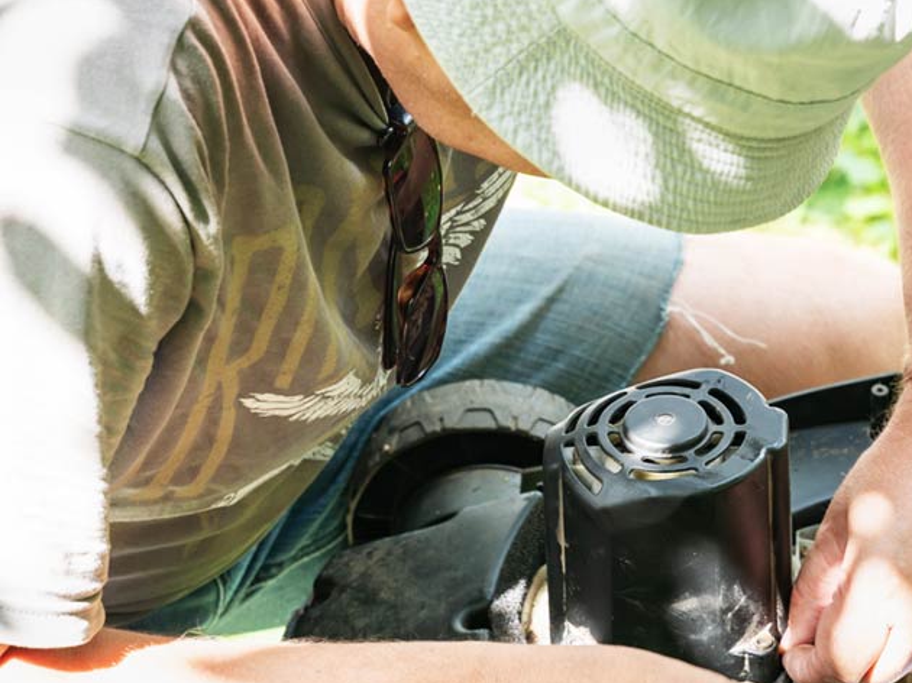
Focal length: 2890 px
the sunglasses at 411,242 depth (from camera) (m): 1.3
